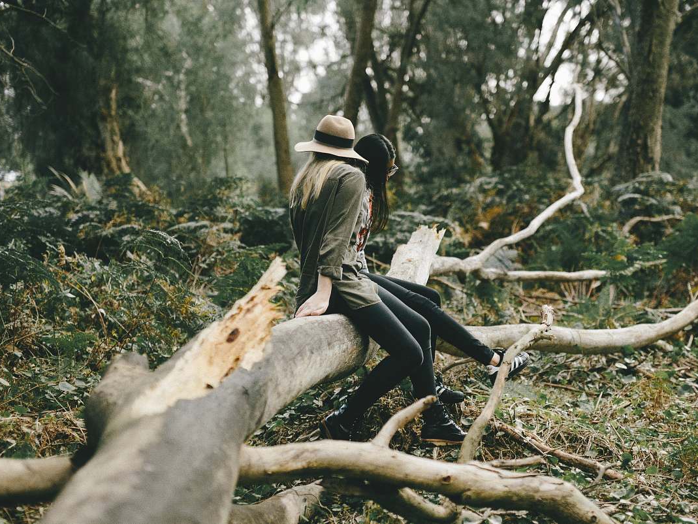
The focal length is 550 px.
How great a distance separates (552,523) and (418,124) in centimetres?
1607

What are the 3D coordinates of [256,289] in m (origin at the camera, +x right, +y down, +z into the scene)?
(-0.40, 0.12, 2.35)

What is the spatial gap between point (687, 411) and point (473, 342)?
189 centimetres

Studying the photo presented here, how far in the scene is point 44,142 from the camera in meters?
10.6

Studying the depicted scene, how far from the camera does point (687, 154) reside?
53.0 ft

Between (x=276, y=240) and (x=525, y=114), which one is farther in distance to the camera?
(x=525, y=114)

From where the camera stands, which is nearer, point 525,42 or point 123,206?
point 123,206

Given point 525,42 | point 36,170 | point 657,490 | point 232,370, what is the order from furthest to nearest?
point 525,42 → point 36,170 → point 657,490 → point 232,370

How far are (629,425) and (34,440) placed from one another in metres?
3.79

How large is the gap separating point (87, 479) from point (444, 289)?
5.68 m

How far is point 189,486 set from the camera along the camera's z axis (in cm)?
152

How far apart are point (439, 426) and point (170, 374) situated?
5.99 feet

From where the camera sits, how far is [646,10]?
9.78 m

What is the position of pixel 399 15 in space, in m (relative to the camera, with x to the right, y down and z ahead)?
(1.78, -8.59, 19.03)

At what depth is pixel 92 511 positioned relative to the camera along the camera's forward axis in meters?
1.33

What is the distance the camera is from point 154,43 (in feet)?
41.3

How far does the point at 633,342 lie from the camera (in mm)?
5148

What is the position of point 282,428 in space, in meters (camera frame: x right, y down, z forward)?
(-0.43, 1.08, 3.57)

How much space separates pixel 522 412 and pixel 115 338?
120 inches

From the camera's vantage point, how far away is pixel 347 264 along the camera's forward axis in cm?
316

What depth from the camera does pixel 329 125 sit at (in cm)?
323

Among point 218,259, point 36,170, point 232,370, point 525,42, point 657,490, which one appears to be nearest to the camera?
point 232,370

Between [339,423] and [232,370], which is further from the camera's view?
[339,423]
